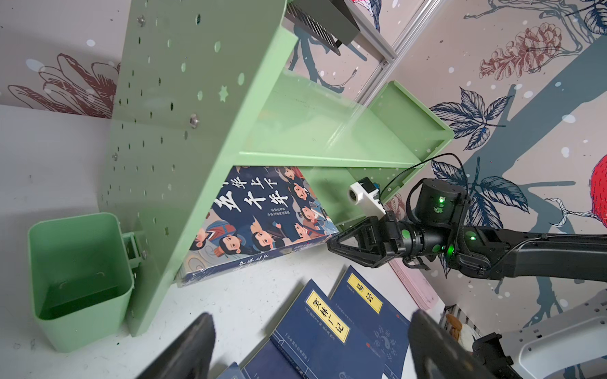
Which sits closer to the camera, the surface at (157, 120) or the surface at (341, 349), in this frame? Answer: the surface at (157, 120)
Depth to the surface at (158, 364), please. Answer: 7.0 centimetres
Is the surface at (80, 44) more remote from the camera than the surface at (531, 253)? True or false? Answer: true
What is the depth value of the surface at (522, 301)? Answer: 64.2 centimetres
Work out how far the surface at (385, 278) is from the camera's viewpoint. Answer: 63.1 centimetres
